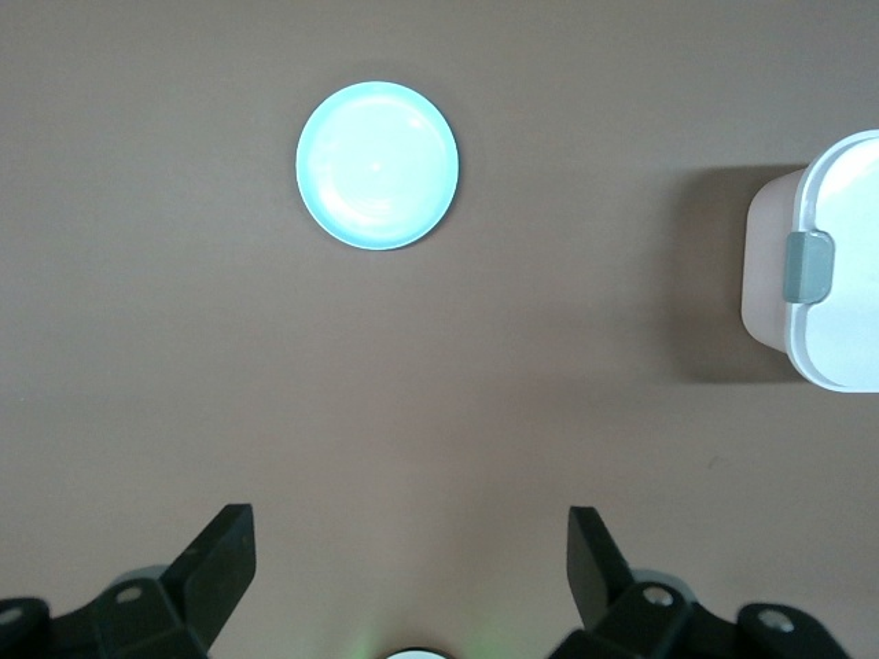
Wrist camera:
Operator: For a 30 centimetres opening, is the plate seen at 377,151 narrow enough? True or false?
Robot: True.
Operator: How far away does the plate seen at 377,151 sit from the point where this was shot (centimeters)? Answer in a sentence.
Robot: The depth is 61.2 centimetres.
